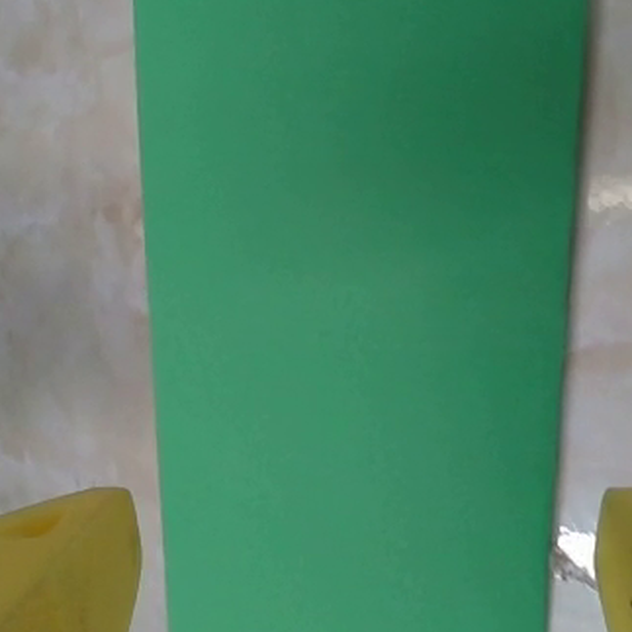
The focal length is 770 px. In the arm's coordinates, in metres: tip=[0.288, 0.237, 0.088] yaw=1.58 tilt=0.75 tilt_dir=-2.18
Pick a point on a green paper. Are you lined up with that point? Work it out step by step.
Green paper: at (361, 57)
Spot straight below the gripper: (602, 393)
Gap right in the picture ≈ -0.037 m
Gap up in the picture ≈ 0.067 m
Picture right, in the arm's axes = (cos(yaw), sin(yaw)) = (cos(1.58), sin(1.58)) = (-0.009, 1.000)
Picture up, in the arm's axes = (-sin(yaw), cos(yaw)) = (-1.000, -0.009)
Move = gap right × picture right + gap up × picture up = -0.037 × (-0.009, 1.000) + 0.067 × (-1.000, -0.009) = (-0.067, -0.038) m
New position = tip + move = (0.288, 0.237) + (-0.067, -0.038) = (0.221, 0.199) m
Length of the move = √((-0.067)² + (-0.038)²) = 0.077 m
Lined up (within 0.02 m)? 0.077 ≥ 0.02, so no
